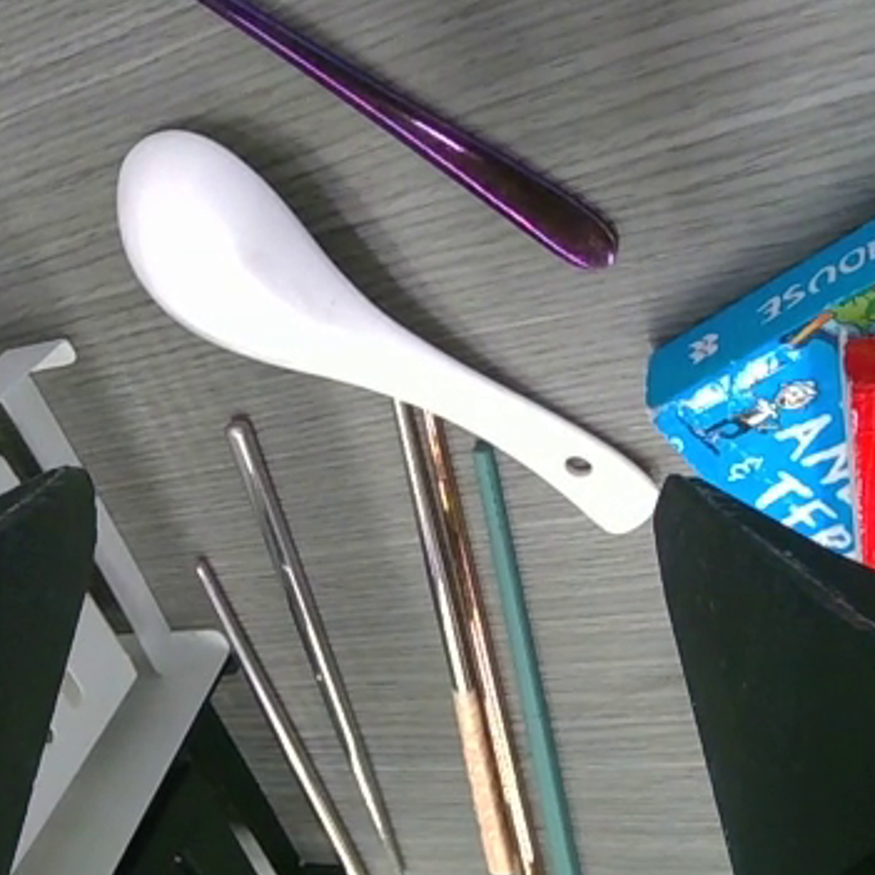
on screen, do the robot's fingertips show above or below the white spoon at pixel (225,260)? The robot's fingertips appear below the white spoon at pixel (225,260) in the image.
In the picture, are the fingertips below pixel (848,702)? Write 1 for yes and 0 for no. 0.
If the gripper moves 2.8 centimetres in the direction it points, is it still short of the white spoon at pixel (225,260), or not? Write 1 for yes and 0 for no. 1
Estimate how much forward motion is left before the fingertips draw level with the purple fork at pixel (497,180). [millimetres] It's 69 millimetres.
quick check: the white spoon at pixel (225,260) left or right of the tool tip For the white spoon at pixel (225,260), it's left.
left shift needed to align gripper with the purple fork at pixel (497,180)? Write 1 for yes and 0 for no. 0
